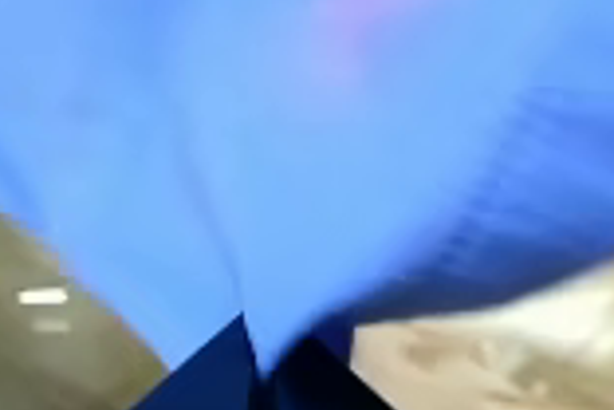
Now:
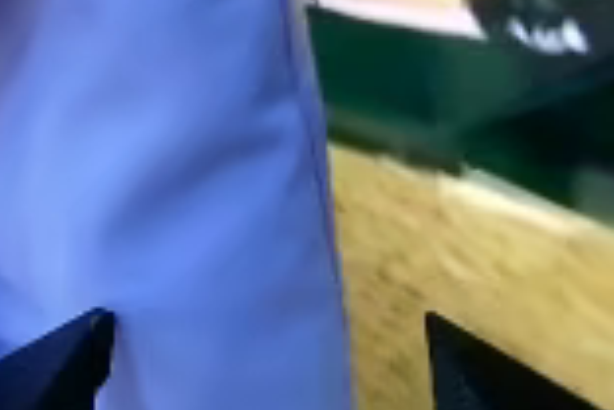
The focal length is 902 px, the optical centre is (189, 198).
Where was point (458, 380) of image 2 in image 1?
on the gripper
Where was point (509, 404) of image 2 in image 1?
on the gripper
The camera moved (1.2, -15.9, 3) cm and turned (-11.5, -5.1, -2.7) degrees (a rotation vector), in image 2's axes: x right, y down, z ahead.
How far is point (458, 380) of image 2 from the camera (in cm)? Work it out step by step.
Same point in image 1: it moves with the camera, so can't triangulate
Depth ≈ 14.2 cm
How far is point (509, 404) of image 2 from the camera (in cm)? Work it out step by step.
Same point in image 1: it moves with the camera, so can't triangulate
Depth ≈ 12.6 cm
